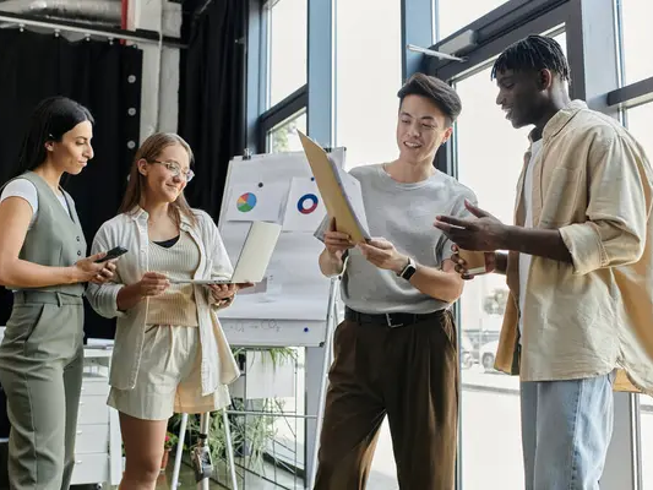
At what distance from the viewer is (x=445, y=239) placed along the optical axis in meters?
1.63

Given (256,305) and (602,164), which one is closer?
(602,164)

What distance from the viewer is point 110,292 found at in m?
1.76

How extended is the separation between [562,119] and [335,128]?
2.35m

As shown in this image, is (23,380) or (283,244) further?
(283,244)

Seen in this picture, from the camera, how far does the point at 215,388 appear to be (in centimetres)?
183

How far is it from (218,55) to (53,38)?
1288mm

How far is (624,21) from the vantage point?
2.03 meters

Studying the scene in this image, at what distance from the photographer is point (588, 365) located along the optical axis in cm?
113

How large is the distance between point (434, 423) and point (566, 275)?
0.52 metres

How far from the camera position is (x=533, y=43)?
1.33 meters

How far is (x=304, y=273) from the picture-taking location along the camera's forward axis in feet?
8.73

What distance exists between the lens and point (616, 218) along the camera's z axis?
1.12 metres

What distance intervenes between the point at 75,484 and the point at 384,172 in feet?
8.47

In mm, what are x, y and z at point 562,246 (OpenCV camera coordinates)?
(395, 3, 1141)

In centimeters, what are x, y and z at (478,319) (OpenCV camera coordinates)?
(56, 27, 252)

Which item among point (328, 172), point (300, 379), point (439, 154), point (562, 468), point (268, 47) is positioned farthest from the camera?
point (268, 47)

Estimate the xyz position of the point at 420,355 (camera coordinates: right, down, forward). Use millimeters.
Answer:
(213, 250, 1540)

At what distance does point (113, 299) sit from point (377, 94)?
71.2 inches

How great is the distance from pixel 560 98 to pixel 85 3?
4.61 meters

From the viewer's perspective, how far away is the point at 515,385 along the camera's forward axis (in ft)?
7.66

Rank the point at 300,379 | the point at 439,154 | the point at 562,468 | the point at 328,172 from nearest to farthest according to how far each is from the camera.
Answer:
the point at 562,468 < the point at 328,172 < the point at 439,154 < the point at 300,379

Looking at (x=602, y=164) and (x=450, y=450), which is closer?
(x=602, y=164)
